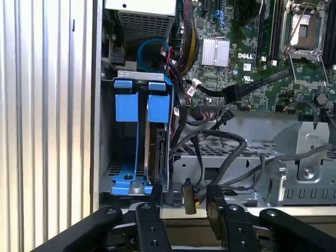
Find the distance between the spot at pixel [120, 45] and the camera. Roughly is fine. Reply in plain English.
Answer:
The camera is 22 cm from the spot at pixel [120, 45].
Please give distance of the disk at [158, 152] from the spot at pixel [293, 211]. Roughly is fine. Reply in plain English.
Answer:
Somewhere around 16 cm.
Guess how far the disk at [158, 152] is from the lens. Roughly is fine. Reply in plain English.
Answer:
I'd say 21 cm.
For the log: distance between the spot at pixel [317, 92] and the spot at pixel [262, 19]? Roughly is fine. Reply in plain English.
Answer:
I get 16 cm.
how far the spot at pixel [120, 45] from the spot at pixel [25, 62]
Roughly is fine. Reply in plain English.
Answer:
They're about 20 cm apart.
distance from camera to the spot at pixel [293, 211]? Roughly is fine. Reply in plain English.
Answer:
Around 22 cm.
